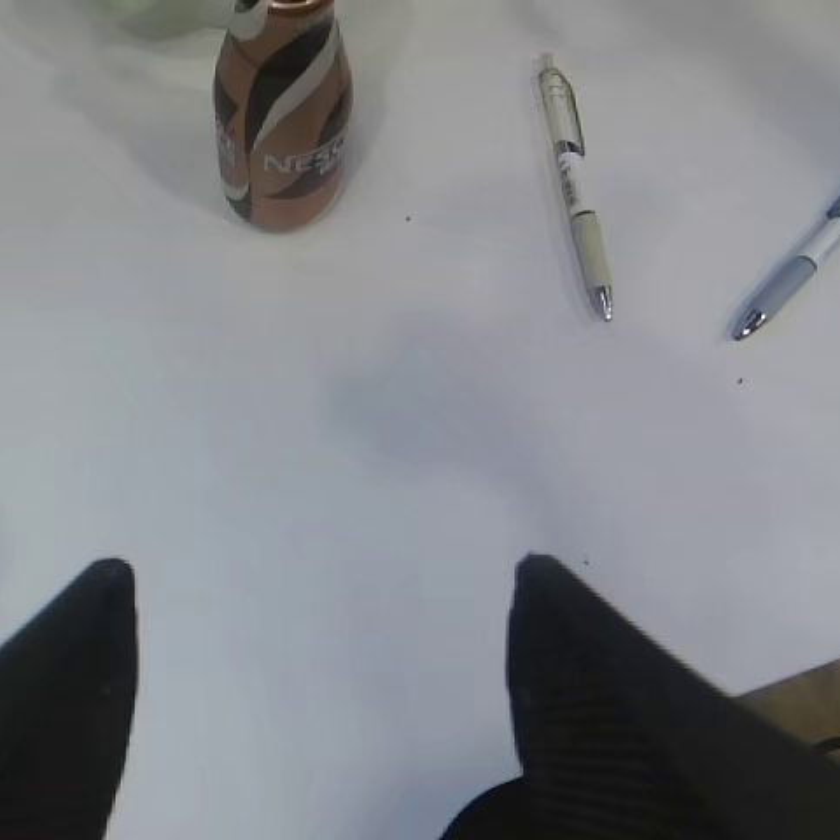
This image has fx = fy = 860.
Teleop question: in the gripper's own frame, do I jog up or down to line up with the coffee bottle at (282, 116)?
Up.
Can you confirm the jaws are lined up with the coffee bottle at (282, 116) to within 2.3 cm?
No.
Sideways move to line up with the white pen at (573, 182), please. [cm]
Right by 12.5 cm.
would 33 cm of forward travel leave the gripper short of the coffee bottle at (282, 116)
No.
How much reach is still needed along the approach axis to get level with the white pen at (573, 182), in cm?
Around 32.9 cm.
